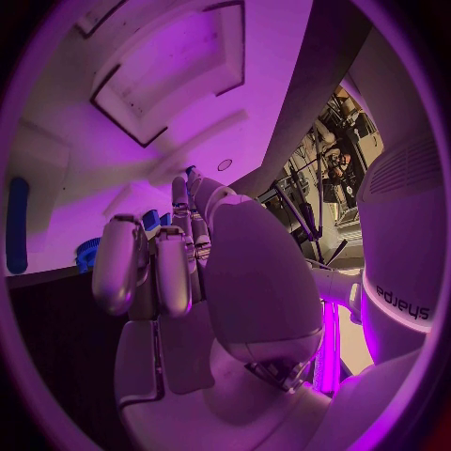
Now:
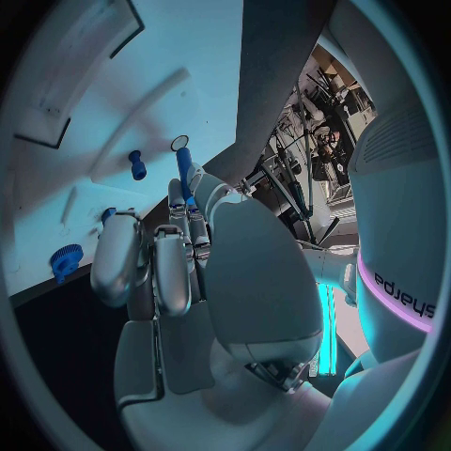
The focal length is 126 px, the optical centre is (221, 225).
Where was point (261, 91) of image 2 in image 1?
[289, 127]
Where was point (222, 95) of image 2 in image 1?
[262, 131]
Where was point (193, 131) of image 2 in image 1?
[237, 156]
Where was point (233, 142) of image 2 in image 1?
[259, 166]
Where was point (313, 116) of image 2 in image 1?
[324, 138]
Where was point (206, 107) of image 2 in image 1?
[249, 139]
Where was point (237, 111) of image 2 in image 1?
[268, 142]
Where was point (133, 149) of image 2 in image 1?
[192, 164]
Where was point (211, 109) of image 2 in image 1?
[252, 141]
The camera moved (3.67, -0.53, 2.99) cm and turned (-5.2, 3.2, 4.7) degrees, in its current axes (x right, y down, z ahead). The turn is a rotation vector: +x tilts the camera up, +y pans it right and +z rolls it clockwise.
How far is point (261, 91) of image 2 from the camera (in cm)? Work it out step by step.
Match in image 1: (289, 127)
Lens distortion: too large to triangulate
Estimated depth: about 13.3 cm
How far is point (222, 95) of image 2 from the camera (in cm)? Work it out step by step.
Match in image 1: (262, 131)
Lens distortion: too large to triangulate
Estimated depth: about 10.8 cm
